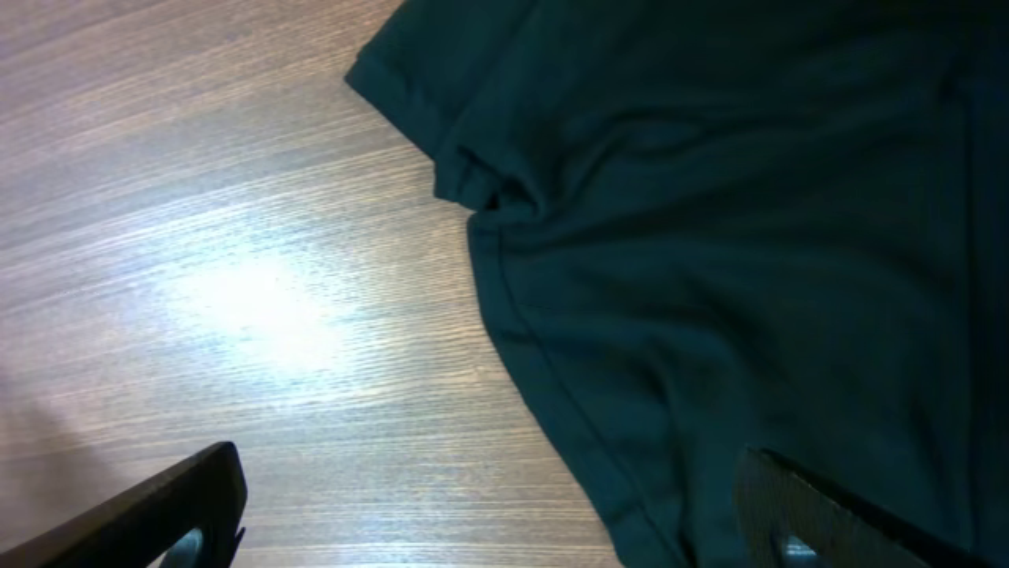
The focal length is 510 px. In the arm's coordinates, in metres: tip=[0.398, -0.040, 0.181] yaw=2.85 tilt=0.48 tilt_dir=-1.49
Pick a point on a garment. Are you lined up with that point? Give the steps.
Garment: at (705, 155)
Where the gripper would land: (565, 351)
Gap right in the image ≈ 0.073 m
Gap up in the image ≈ 0.104 m
Image right, in the arm's axes = (cos(yaw), sin(yaw)) = (cos(2.85), sin(2.85)) = (-0.958, 0.287)
Image up, in the arm's axes = (-sin(yaw), cos(yaw)) = (-0.287, -0.958)
Move = gap right * image right + gap up * image up = 0.073 * (-0.958, 0.287) + 0.104 * (-0.287, -0.958) = (-0.100, -0.079) m
Goal = tip + move = (0.398, -0.040) + (-0.100, -0.079) = (0.298, -0.119) m
Distance to move = sqrt((-0.100)^2 + (-0.079)^2) = 0.127 m
Lined up (within 0.02 m)? 0.127 >= 0.02, so no
